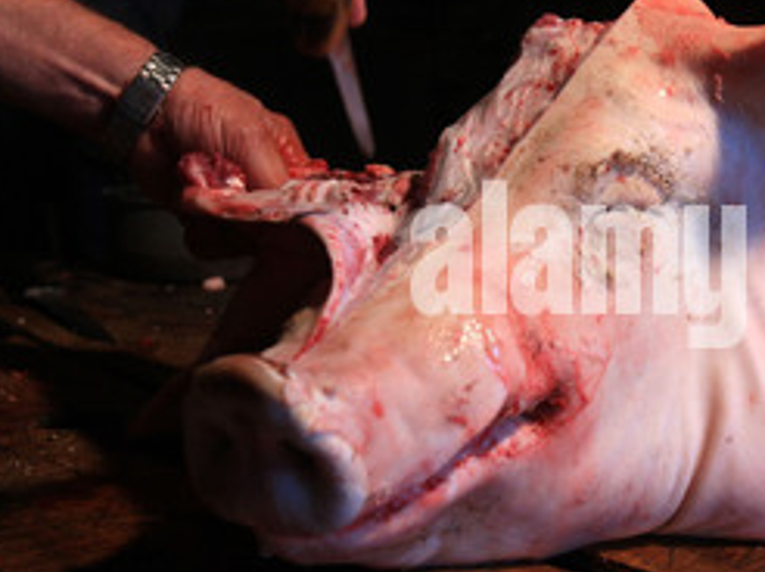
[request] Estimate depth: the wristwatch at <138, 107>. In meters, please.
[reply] 0.838 m.
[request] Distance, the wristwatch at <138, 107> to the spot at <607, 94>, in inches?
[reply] 12.3 in.
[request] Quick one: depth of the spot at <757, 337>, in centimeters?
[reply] 65.9 cm.
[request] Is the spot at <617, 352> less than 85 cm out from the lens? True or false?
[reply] True.
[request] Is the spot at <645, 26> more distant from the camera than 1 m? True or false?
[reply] False.
